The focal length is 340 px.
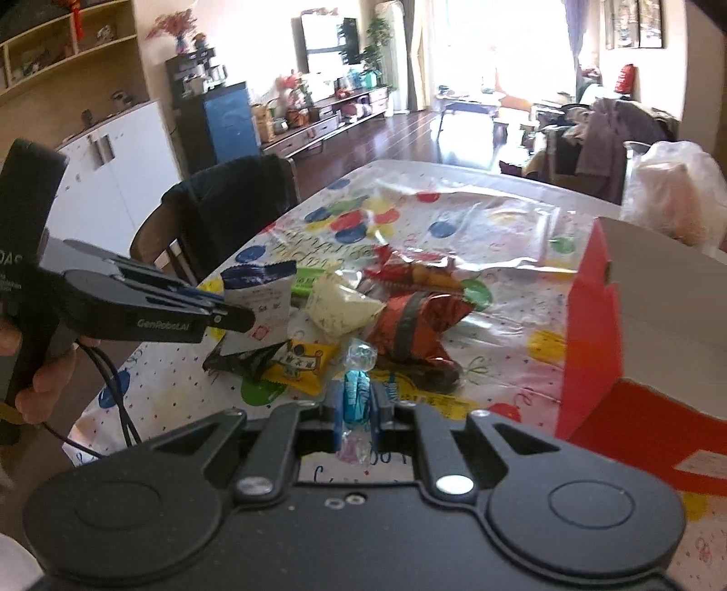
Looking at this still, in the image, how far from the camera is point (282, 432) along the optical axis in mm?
77

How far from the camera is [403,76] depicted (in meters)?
3.85

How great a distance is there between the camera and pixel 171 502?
1.83 inches

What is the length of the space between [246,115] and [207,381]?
93.23 inches

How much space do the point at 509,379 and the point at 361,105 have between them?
157.58 inches

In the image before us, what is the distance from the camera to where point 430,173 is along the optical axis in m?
0.61

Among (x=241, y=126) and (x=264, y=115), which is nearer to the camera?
(x=241, y=126)

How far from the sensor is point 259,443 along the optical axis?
0.07 meters

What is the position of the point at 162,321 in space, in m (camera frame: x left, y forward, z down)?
(0.094, 0.146, 0.005)

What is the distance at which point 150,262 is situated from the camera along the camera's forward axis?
1.810 ft

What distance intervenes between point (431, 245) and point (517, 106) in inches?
174.29

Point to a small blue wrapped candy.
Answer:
(359, 364)

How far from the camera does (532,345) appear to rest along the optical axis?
0.29m

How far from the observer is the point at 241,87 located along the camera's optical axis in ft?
6.23

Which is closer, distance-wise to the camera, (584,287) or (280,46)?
(584,287)

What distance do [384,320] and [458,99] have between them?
3486mm

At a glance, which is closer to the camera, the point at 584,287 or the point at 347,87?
the point at 584,287

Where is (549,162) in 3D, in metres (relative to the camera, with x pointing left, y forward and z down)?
(-1.125, 1.610, -0.862)
